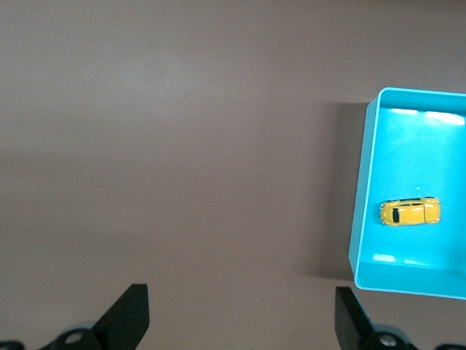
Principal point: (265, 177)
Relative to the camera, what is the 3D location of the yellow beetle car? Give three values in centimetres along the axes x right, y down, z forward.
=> (25.2, 5.9, 55.2)
